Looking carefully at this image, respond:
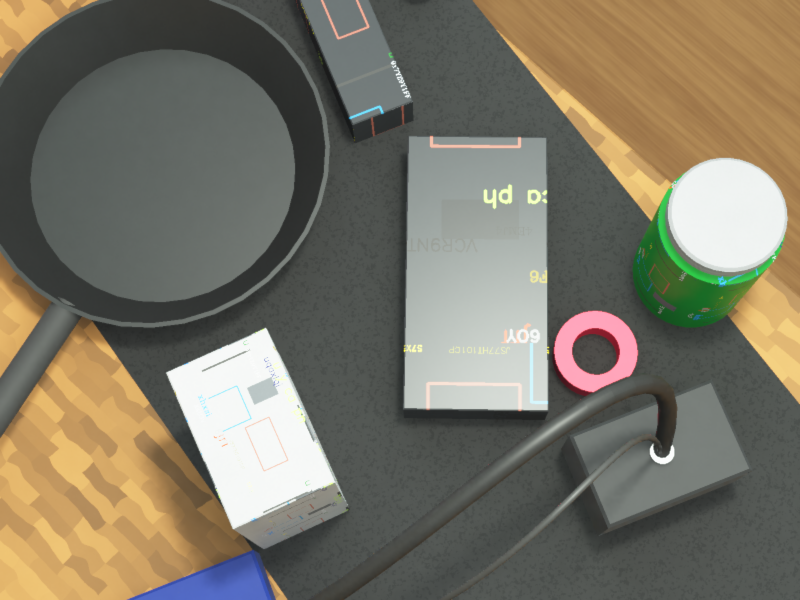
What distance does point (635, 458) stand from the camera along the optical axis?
934 mm

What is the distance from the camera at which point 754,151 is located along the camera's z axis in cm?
190.1

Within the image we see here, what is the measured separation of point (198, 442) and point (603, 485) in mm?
257

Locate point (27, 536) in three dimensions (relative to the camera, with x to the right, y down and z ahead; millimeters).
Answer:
(-248, 157, 995)

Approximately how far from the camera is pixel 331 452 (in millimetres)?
1004

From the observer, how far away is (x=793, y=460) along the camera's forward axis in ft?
3.267

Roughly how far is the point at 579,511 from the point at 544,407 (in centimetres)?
7.8

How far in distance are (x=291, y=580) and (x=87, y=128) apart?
0.348 metres

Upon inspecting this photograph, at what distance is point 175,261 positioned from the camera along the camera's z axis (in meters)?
1.033

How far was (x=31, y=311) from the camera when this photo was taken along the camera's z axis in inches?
40.59

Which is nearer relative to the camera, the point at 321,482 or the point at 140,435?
the point at 321,482

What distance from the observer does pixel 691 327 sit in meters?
1.018

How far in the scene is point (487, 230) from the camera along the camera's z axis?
0.999m

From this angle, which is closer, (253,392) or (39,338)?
(253,392)

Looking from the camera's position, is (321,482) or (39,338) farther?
(39,338)

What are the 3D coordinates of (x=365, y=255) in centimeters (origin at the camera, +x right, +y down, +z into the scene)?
(-2.4, -3.1, 103.5)

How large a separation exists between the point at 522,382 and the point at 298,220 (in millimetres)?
187

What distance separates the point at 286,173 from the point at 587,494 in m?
0.305

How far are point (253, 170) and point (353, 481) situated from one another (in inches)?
9.00

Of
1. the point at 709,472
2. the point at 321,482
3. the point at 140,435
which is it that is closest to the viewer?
the point at 321,482

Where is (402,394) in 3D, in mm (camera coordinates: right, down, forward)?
(2, 64, 1012)

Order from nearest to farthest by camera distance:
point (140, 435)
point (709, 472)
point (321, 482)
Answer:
point (321, 482) < point (709, 472) < point (140, 435)

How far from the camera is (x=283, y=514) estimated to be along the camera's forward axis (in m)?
0.871
